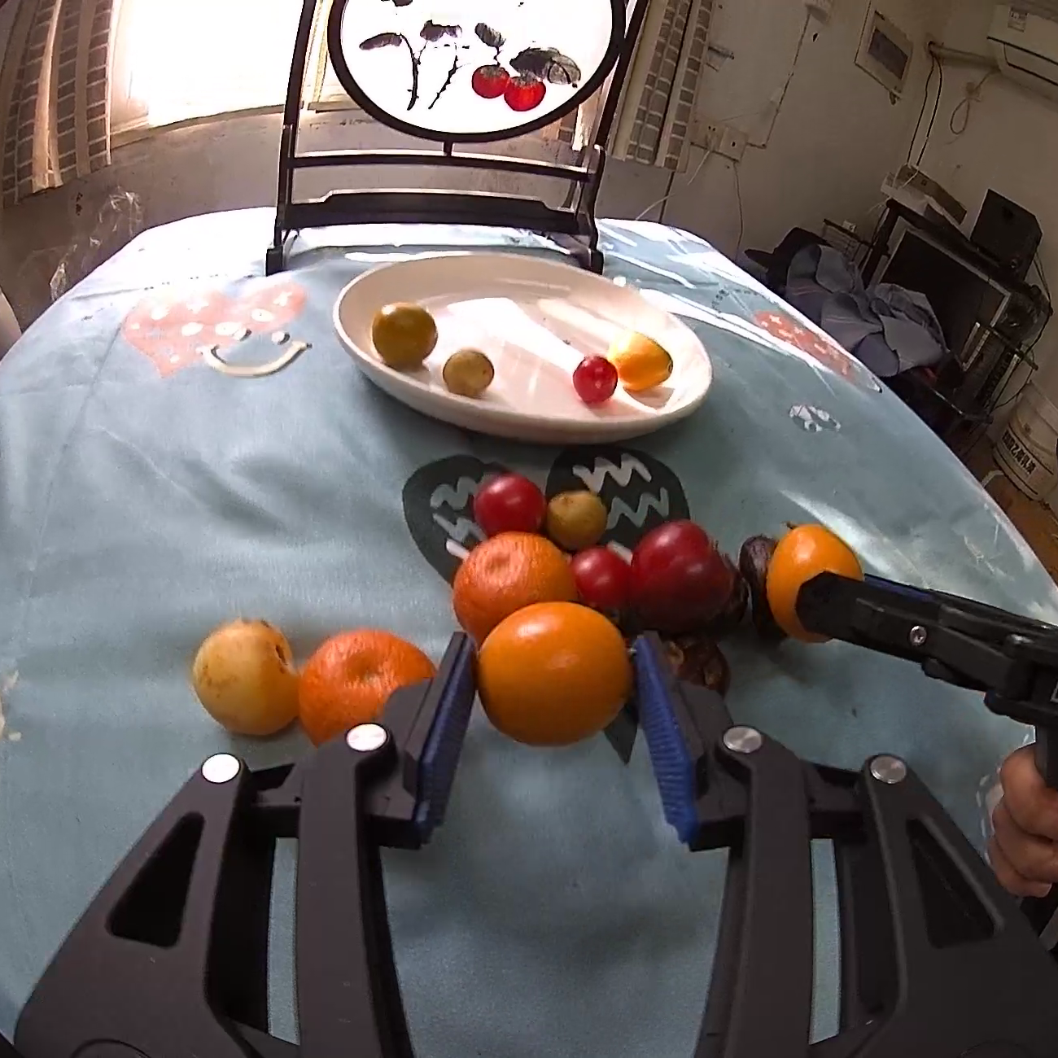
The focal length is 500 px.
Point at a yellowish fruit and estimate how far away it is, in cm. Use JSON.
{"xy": [242, 670], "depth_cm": 12.2}
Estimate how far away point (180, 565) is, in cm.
16.7
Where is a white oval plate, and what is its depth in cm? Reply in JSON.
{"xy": [536, 313], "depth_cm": 38.1}
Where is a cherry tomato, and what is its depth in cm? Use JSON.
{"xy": [509, 501], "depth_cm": 20.8}
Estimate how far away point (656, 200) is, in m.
1.085
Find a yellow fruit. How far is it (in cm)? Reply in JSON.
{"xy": [640, 361], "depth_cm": 29.9}
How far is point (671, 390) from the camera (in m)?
0.323
